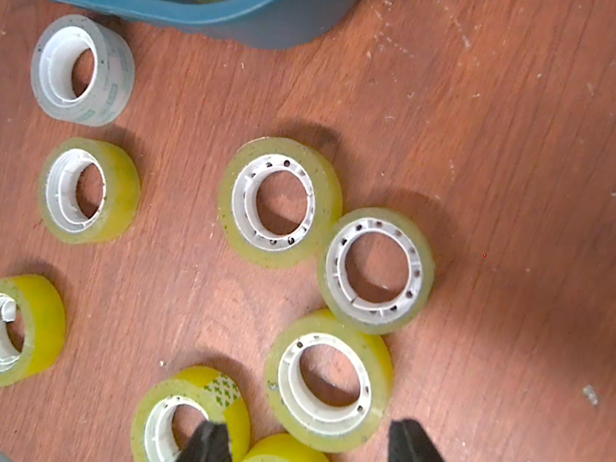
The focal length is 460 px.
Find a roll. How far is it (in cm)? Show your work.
Position in the image: (20, 300)
Endpoints: (2, 279), (26, 376)
Size in pixels = √((26 − 2)² + (376 − 279)²) = 100 px
Actual size ≈ 4.5 cm
Distance from the camera = focal length × actual size ÷ size in pixels = 460 × 4.5 ÷ 100 = 20.7 cm
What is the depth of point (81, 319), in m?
0.228
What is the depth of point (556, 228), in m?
0.162
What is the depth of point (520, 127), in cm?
16.7
